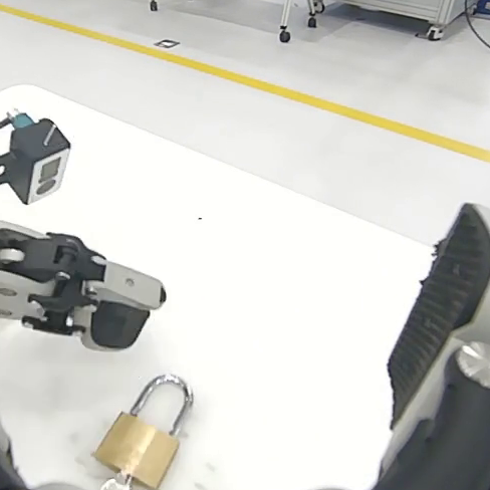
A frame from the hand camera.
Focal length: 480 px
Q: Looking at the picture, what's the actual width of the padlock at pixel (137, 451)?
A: 1.5 inches
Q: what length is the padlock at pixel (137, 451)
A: 3.0 inches
